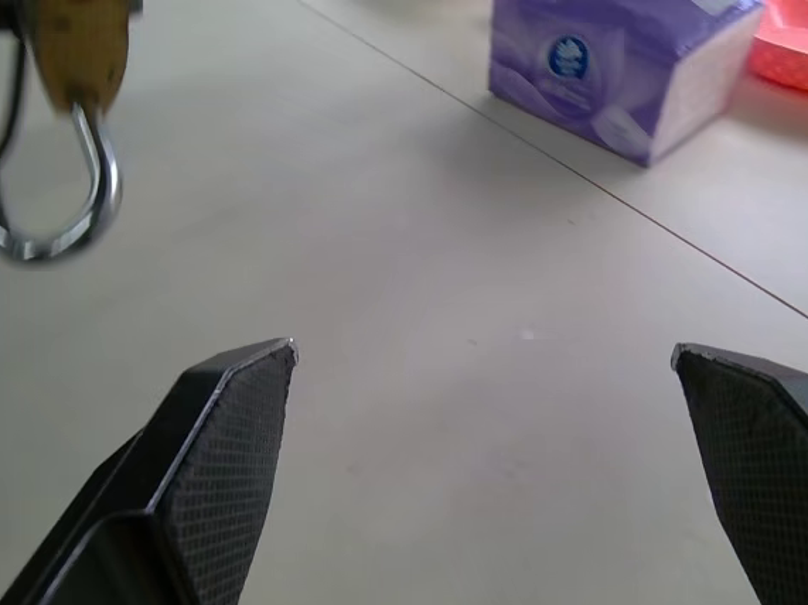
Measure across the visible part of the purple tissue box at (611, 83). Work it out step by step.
Real size ~ 14.2 cm
Edges: (488, 83), (735, 83)
Size in pixels = 735 - 488 = 247 px
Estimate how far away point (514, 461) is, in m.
0.203
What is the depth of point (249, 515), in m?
0.078
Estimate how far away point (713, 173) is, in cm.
30.2
